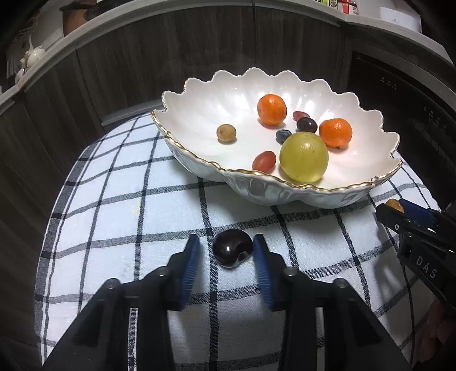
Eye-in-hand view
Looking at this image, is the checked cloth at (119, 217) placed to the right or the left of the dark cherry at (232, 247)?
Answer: left
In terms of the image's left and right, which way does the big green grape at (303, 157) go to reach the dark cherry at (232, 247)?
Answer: left
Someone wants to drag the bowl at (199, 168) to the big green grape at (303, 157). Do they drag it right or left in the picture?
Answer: right
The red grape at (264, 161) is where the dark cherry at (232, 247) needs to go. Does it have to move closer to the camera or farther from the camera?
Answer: farther
